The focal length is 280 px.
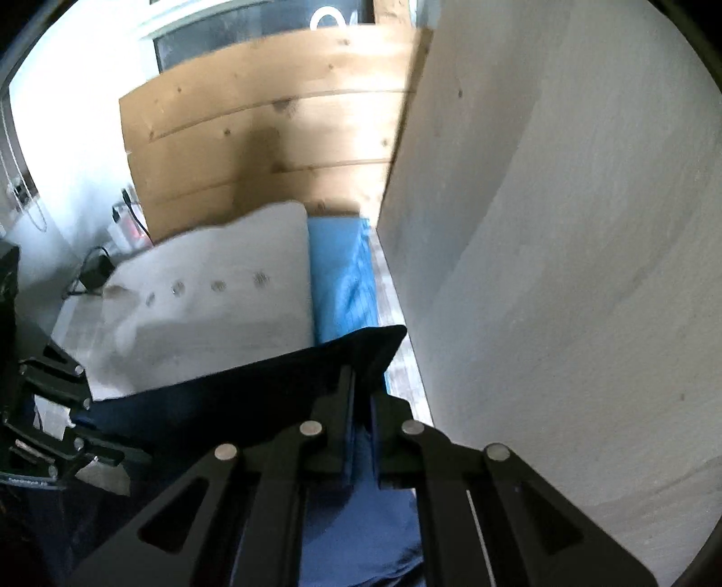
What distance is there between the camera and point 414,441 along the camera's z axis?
71 mm

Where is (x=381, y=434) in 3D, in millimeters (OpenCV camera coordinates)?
(6, 40, 76)

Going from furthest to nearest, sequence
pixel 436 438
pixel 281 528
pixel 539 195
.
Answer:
1. pixel 539 195
2. pixel 436 438
3. pixel 281 528

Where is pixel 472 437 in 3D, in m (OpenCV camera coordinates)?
(0.092, 0.113, 0.199)

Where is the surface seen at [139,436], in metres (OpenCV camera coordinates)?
(-0.156, 0.094, 0.131)

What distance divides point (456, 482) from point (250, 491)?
5.7cm

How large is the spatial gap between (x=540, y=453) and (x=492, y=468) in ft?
0.401

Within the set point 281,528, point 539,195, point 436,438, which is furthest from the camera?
point 539,195

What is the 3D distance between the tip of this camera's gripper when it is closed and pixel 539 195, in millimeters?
152

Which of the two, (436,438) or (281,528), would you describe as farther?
(436,438)

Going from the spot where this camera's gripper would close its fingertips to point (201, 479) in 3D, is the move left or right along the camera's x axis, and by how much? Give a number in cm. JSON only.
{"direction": "left", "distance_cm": 4.3}

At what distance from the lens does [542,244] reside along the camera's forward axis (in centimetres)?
14.2

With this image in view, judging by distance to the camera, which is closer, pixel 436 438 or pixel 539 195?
pixel 436 438

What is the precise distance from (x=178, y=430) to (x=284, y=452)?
0.413 ft

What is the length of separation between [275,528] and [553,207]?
19.0cm

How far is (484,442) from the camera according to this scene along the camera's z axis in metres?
0.184

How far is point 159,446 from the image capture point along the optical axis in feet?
0.440

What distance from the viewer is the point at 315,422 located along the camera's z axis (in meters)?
0.077

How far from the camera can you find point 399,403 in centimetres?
9.3

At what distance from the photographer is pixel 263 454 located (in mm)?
69

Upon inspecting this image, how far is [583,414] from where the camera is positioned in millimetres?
108

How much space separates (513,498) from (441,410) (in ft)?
0.669

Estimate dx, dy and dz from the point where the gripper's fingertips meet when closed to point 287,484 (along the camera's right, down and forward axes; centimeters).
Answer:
(-1.8, 0.6, -7.6)

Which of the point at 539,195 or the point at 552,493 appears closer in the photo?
the point at 552,493

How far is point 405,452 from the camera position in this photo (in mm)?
70
